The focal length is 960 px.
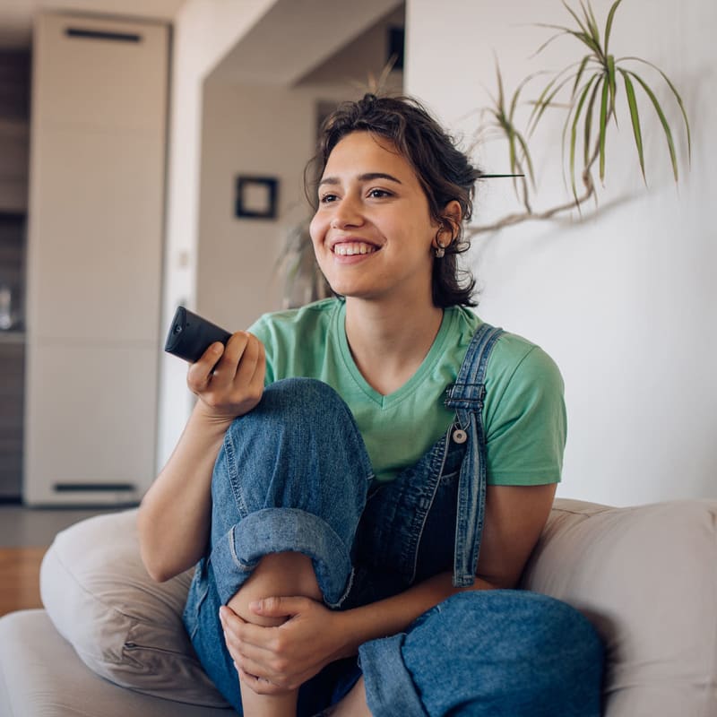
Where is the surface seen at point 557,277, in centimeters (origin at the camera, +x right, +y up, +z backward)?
(44, 18, -211)

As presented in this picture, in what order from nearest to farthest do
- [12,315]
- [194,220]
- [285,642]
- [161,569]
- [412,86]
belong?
1. [285,642]
2. [161,569]
3. [412,86]
4. [194,220]
5. [12,315]

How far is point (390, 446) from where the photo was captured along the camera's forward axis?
1.47 meters

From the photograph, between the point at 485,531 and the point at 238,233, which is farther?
the point at 238,233

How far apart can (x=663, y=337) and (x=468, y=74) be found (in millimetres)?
1040

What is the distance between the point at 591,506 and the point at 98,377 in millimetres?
4257

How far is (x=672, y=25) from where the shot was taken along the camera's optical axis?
1.75 m

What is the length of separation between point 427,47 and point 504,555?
175 cm

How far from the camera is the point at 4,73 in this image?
5738mm

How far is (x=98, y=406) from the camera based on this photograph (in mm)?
5352

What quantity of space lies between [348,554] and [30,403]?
435 centimetres

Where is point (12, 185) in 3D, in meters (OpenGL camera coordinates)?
(-2.03, 1.02, -5.64)

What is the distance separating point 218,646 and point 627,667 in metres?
0.61

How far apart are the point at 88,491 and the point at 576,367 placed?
392 cm

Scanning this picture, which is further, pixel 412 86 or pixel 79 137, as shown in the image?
pixel 79 137

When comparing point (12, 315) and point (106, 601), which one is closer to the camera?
point (106, 601)

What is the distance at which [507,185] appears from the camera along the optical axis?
233 cm

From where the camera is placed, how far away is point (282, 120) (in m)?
4.90

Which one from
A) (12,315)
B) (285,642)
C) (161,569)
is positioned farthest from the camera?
(12,315)

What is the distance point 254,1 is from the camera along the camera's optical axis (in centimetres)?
398

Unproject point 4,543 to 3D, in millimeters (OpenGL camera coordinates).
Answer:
(-1603, -839, -4359)

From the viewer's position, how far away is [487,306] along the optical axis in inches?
95.9

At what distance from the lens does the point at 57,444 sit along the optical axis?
17.4ft
